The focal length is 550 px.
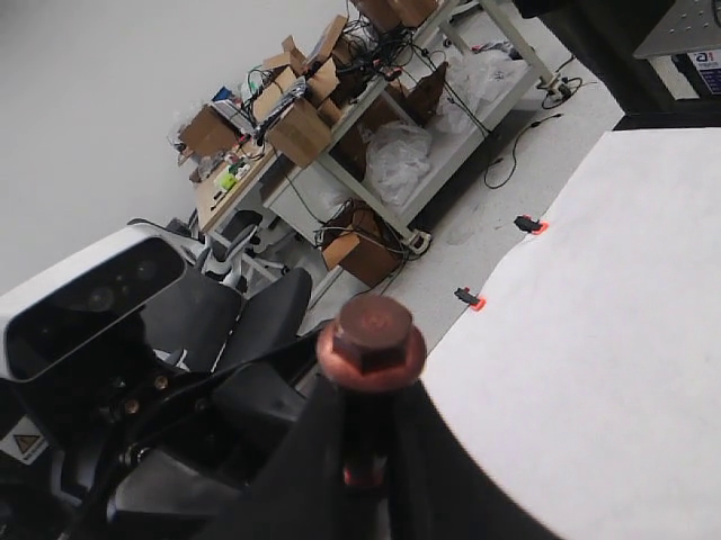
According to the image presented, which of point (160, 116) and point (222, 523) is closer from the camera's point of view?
point (222, 523)

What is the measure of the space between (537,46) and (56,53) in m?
2.850

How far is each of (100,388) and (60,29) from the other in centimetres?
382.8

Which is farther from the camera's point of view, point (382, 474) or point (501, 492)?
point (382, 474)

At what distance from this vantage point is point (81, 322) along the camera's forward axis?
0.164 m

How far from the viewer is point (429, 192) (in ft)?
9.222

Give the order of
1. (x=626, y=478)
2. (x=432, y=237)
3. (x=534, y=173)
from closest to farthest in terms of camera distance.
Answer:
(x=626, y=478)
(x=534, y=173)
(x=432, y=237)

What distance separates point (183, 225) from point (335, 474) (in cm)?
386.8

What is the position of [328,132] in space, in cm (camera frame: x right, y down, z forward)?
(-15.8, -49.7, 240.6)

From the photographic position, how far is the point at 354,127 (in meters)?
3.003

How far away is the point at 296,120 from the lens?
2.350 metres

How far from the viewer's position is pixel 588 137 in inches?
90.33

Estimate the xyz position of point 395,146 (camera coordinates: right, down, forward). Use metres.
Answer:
(0.166, -0.526, 2.924)

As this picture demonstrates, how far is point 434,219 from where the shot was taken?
2832 millimetres

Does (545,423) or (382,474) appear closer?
(382,474)

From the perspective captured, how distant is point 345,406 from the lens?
0.099 m

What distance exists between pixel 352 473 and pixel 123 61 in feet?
12.664

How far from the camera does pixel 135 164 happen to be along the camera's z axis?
364.2 cm

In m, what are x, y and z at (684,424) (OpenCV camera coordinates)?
(0.252, 0.141, 0.438)

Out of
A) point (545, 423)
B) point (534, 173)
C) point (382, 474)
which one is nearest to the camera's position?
point (382, 474)

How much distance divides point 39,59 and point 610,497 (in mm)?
3826

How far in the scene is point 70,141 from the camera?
3.489 metres

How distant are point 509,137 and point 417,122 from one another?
0.543 meters
